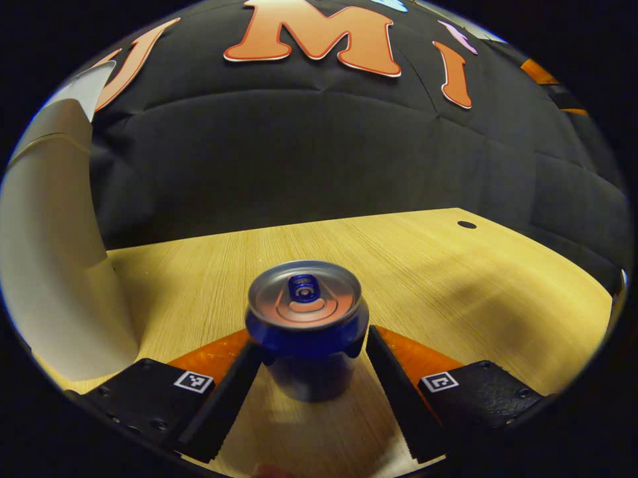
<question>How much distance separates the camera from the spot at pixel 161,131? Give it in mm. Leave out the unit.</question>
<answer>259</answer>
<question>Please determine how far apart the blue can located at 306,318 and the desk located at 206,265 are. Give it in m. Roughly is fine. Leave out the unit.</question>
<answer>0.31</answer>
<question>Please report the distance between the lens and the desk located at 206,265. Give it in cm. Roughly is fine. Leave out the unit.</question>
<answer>34</answer>
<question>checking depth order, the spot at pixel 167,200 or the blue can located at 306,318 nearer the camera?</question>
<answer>blue can located at 306,318</answer>
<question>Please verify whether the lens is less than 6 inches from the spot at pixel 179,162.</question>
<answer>No</answer>
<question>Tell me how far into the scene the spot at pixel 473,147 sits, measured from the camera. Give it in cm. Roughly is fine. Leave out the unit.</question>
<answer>49</answer>
